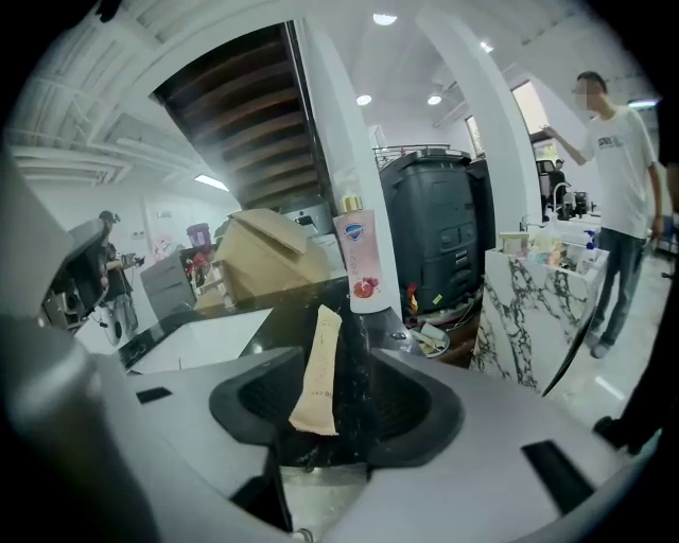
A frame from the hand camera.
Give me the depth of the surface at [460, 274]. (Unit: centimetres) Answer: 84.9
So how much further back is the surface at [255, 202] than the surface at [408, 261], then in centimetres? Answer: 136.9
Estimate depth: the surface at [280, 252]. (Unit: centimetres) Answer: 53.2
What is the distance between the camera and the surface at [364, 268] in centimetres? Answer: 27.2
